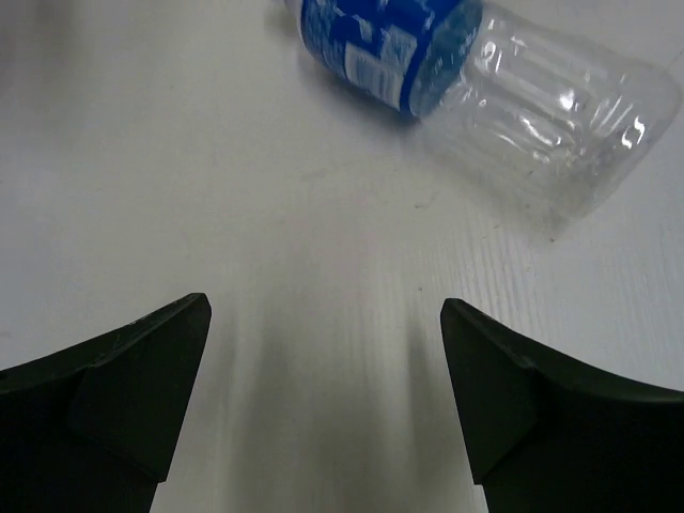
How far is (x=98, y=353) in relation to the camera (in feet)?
0.302

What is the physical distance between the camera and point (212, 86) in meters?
0.247

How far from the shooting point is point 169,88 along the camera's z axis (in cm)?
25.1

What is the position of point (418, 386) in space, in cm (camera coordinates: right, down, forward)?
(3.5, 5.6, 19.0)

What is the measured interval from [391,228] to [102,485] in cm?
15.8

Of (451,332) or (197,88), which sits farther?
(197,88)

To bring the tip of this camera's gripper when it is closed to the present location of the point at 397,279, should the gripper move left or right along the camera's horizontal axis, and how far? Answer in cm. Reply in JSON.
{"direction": "right", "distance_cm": 3.3}

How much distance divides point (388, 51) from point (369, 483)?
7.48 inches

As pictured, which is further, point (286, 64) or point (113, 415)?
point (286, 64)

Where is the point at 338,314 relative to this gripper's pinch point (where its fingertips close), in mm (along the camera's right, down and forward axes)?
(4, 9, 54)

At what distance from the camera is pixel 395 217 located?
211mm

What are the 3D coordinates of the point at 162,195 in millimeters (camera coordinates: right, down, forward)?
(-101, -38, 234)

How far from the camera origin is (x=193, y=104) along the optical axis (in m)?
0.245

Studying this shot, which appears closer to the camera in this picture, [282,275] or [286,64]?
[282,275]

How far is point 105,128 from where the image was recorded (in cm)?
25.1

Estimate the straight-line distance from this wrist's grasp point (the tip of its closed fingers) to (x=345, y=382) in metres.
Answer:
0.061

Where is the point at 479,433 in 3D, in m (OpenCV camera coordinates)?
(0.036, 0.045, 0.110)

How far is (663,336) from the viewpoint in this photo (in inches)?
7.08

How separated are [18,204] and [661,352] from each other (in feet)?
1.136

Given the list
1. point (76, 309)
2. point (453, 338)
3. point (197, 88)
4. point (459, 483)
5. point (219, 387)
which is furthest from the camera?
point (197, 88)

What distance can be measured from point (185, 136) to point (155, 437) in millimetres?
182

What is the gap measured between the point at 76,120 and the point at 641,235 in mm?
319

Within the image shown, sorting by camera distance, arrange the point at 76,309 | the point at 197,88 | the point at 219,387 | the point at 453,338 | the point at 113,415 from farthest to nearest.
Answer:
the point at 197,88 → the point at 76,309 → the point at 219,387 → the point at 453,338 → the point at 113,415

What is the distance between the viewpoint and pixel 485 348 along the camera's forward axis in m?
0.104

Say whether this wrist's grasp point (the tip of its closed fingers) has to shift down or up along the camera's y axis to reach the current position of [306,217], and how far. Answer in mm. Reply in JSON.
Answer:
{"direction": "up", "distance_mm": 40}

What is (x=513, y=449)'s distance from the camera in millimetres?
88

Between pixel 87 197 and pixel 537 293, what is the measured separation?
0.249 meters
